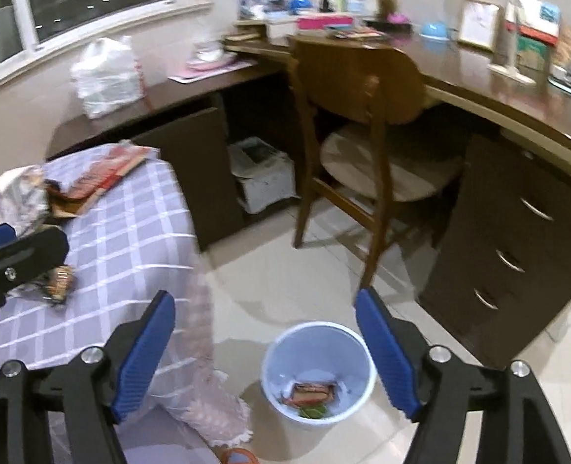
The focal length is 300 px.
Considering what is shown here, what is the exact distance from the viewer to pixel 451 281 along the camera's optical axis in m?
0.798

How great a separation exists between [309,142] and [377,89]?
382mm

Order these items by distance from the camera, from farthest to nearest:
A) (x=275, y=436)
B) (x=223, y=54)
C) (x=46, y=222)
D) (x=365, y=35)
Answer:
(x=223, y=54)
(x=365, y=35)
(x=275, y=436)
(x=46, y=222)

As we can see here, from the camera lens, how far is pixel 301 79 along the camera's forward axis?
29.34 inches

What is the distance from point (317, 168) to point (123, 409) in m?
0.971

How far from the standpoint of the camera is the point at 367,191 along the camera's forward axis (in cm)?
81.3

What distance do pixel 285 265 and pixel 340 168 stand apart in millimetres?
454

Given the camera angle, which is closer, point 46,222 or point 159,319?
point 159,319

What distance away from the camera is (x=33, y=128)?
877 mm

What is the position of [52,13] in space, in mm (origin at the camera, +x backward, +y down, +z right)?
(-722, -904, -957)

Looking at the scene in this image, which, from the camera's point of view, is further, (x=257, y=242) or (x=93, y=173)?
(x=257, y=242)

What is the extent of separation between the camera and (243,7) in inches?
43.12

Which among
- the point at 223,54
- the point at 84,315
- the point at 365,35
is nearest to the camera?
the point at 84,315

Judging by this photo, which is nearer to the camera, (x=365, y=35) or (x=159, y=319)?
(x=159, y=319)

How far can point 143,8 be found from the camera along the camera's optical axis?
94.9cm

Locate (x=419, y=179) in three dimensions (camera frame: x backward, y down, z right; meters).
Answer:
(-0.807, -0.146, 0.390)

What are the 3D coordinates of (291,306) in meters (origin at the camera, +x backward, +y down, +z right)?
(-1.035, 0.259, 0.024)

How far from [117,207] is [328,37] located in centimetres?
93.1

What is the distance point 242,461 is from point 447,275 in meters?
0.771

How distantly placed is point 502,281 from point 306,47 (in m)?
0.762

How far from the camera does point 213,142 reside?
3.201 ft

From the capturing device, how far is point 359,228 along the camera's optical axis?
4.238ft

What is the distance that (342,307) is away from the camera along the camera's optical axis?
1.016 metres
